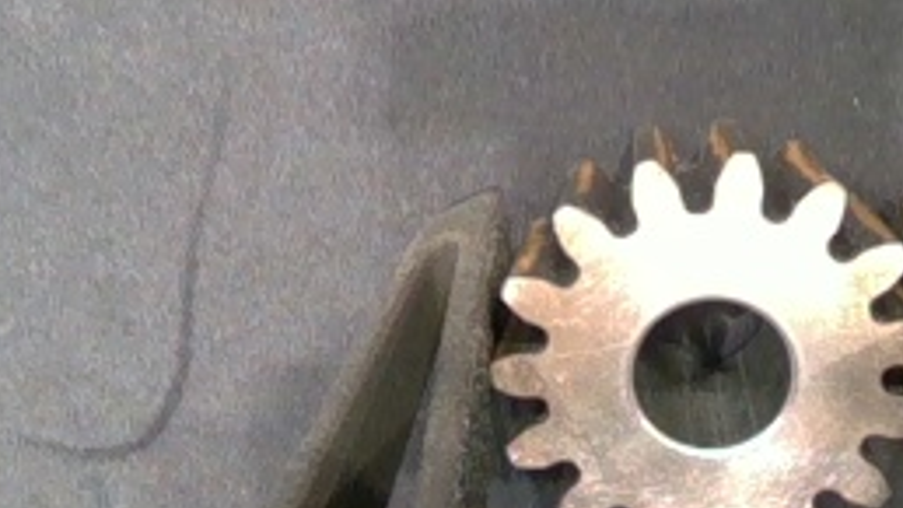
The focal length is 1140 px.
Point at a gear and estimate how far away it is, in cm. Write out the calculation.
Position in the image: (726, 282)
Edges: (543, 334), (902, 366)
Apparent size = √((902 - 543)² + (366 - 334)²) = 360 px
Real size ≈ 3.4 cm
Depth = focal length × real size / apparent size = 1140 × 3.4 / 360 = 10.8 cm
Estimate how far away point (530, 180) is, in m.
0.13
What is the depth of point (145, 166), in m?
0.13
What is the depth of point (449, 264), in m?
0.11
